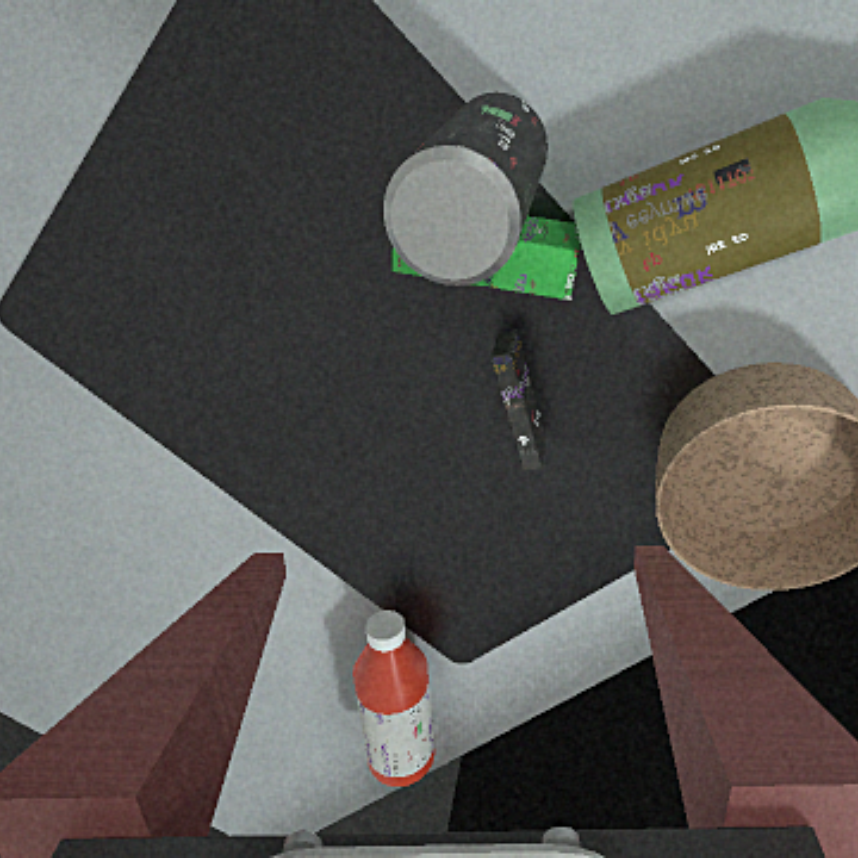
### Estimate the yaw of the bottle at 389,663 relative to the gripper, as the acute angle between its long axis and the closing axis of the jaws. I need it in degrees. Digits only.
89

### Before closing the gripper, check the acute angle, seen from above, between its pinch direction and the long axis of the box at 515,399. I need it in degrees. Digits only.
76

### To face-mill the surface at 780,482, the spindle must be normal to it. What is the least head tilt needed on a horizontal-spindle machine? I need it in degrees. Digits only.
90

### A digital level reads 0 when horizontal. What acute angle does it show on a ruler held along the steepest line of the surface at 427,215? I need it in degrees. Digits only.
0

